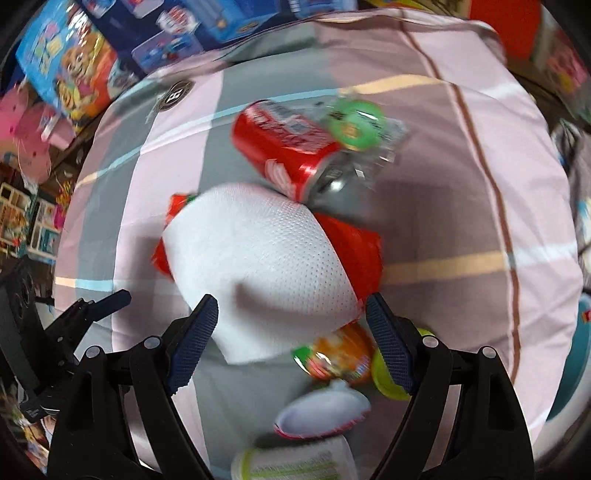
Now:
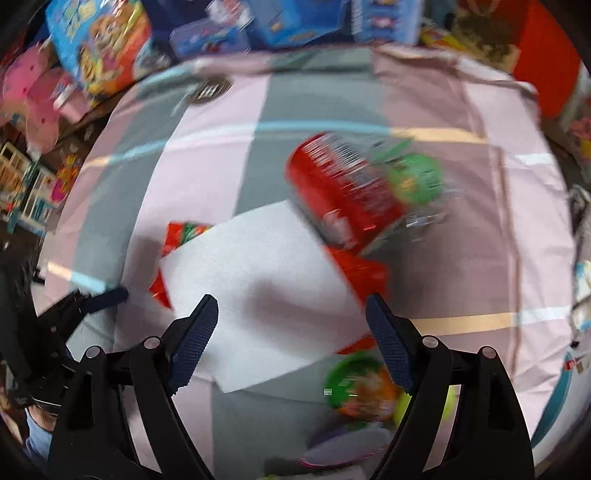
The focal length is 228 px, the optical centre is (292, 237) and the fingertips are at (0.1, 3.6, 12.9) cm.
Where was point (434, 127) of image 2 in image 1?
[385, 78]
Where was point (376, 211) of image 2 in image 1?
[310, 152]
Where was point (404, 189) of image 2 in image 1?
[347, 134]
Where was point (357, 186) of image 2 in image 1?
[290, 135]
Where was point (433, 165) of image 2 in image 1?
[382, 111]
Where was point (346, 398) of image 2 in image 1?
[310, 355]
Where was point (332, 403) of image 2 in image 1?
[302, 364]
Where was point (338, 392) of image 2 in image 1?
[302, 349]
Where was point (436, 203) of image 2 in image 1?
[390, 145]
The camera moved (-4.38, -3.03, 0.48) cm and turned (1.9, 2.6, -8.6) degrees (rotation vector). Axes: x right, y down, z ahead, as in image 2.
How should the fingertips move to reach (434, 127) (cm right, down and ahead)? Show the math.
In image 1: (385, 78)
Lens distortion: too large to triangulate
Estimated depth ≈ 20.4 cm
Right of the camera ≈ 16.7 cm
Down from the camera ≈ -12.9 cm
Offset = (right, down, depth) - fingertips = (16.7, -12.9, 20.4) - (0.1, 3.6, 12.9) = (16.6, -16.5, 7.5) cm
Would the fingertips close on that exact spot? no
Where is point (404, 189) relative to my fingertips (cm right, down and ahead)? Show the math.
In image 1: (347, 134)
Lens distortion: too large to triangulate
Estimated depth ≈ 17.0 cm
Right of the camera ≈ 9.3 cm
Down from the camera ≈ -4.0 cm
Offset = (right, down, depth) - fingertips = (9.3, -4.0, 17.0) - (0.1, 3.6, 12.9) = (9.2, -7.6, 4.1) cm
Would the fingertips close on that exact spot? no
